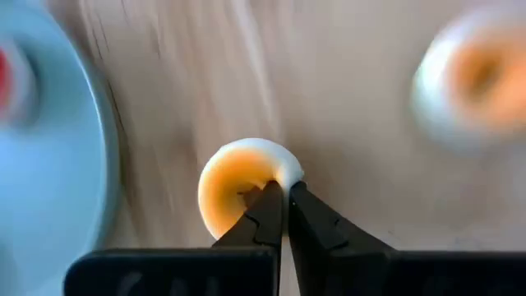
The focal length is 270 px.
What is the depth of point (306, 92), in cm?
12.9
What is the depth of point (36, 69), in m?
0.143
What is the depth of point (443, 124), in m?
0.104
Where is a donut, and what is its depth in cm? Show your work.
Position in the image: (252, 161)
Edges: (199, 204), (290, 152)
Size in pixels = sqrt((290 - 199)^2 + (204 - 152)^2) = 105 px
True size ≈ 4.4 cm
Distance = focal length * true size / size in pixels = 270 * 4.4 / 105 = 11.3 cm
